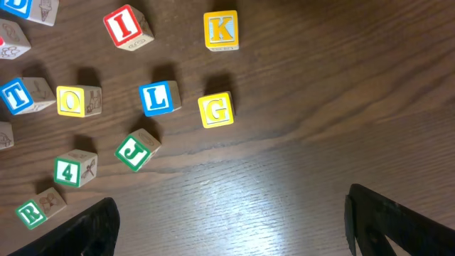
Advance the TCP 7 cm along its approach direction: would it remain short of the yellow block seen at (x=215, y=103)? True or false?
True

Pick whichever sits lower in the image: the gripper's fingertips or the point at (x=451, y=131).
The gripper's fingertips

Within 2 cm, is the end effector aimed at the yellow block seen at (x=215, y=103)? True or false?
True

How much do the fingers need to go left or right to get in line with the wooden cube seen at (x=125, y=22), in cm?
9.3 to the left

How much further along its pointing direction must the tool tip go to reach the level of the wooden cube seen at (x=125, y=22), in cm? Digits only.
16.0

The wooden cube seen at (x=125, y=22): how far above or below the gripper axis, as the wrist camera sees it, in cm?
7.1 up

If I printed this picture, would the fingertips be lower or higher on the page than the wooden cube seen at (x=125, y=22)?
Lower

